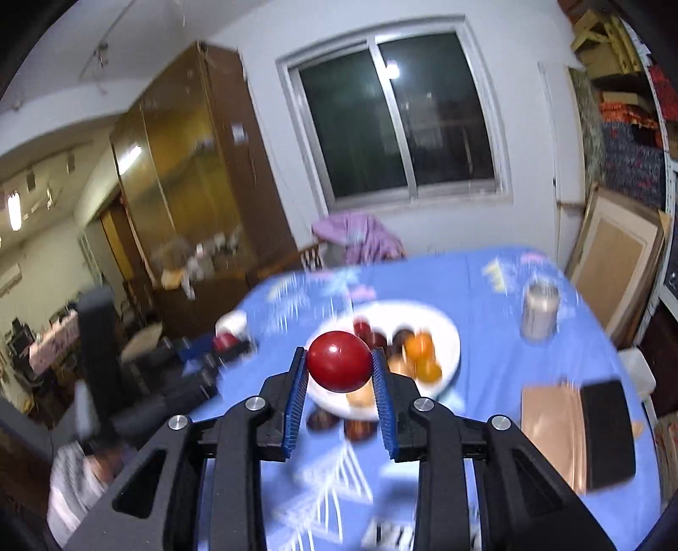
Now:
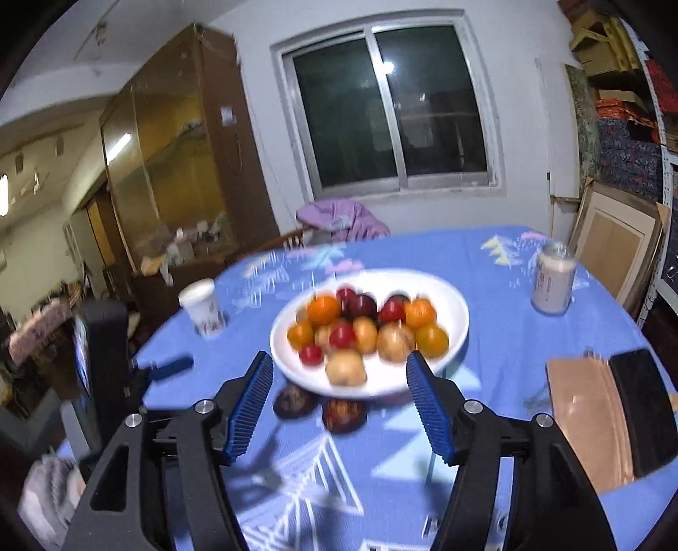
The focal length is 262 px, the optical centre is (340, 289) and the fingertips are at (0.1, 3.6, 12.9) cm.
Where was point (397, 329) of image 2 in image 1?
[401, 360]
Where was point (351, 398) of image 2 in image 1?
[365, 420]
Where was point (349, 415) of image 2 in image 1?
[364, 431]
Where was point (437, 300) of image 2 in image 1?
[437, 332]
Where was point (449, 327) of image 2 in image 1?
[443, 358]
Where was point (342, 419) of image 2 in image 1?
[358, 435]
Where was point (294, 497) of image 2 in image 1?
[322, 491]
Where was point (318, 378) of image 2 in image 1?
[337, 401]
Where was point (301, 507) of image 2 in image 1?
[329, 499]
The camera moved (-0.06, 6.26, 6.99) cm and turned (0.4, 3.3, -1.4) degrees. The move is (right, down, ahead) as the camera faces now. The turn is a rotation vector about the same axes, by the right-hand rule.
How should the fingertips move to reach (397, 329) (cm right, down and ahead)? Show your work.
Same point in image 1: (401, 360)
Lens distortion: too large to triangulate
Depth ≈ 28.2 cm
Right of the camera ≈ 6.3 cm
Down from the camera ≈ 4.4 cm
Offset = (right, down, depth) − fingertips = (6.3, 4.4, 28.2) − (0.1, 3.6, 12.9) = (6.2, 0.8, 15.3) cm
Between the fingers? no
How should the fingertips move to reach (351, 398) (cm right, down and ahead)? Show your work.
Same point in image 1: (365, 420)
Lens distortion: too large to triangulate
Depth ≈ 24.1 cm
Right of the camera ≈ 1.1 cm
Down from the camera ≈ 10.7 cm
Offset = (right, down, depth) − fingertips = (1.1, 10.7, 24.1) − (0.1, 3.6, 12.9) = (1.0, 7.1, 11.2) cm
Between the fingers? no
